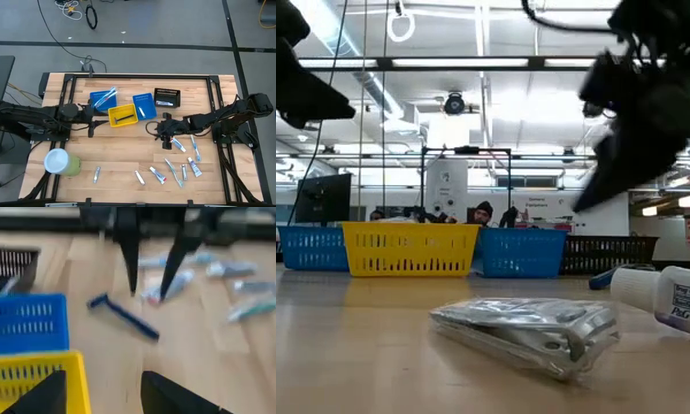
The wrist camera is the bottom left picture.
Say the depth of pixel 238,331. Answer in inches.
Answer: 17.4 inches
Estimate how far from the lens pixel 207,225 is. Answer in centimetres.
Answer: 37.6 centimetres
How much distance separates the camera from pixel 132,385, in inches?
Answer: 13.4 inches
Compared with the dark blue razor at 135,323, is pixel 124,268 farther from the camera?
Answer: yes
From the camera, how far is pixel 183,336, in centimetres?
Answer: 42.0 centimetres
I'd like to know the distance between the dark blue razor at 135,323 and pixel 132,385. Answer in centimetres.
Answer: 10.2 centimetres
